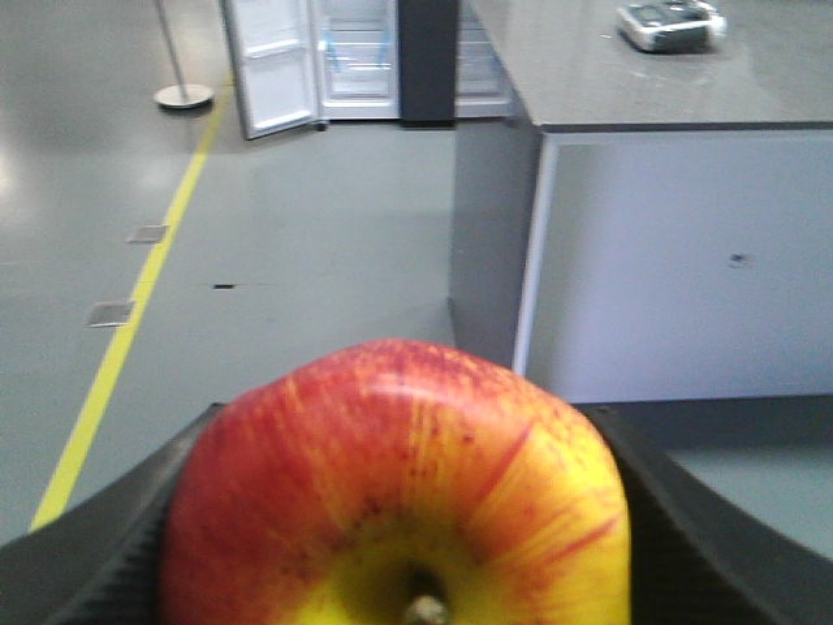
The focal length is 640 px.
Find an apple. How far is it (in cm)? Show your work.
Location: (400, 478)
Edge pixels: (178, 482), (620, 482)
Apparent size = 620 − 178 = 442 px
Real size ≈ 6.1 cm
Depth = focal length × real size ÷ apparent size = 640 × 6.1 ÷ 442 = 8.8 cm
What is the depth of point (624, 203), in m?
1.272
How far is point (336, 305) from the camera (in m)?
2.015
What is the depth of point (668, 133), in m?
0.895
